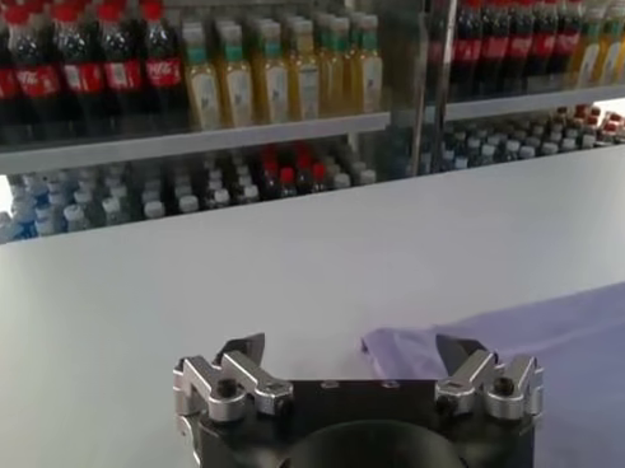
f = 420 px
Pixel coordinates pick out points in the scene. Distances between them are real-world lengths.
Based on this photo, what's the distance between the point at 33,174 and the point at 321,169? approximately 70.0cm
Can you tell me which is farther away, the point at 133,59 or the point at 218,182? the point at 218,182
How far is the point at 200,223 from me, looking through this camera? approximately 38.9cm
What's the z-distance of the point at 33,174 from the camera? approximately 103.6cm
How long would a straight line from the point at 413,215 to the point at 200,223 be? approximately 19.7cm
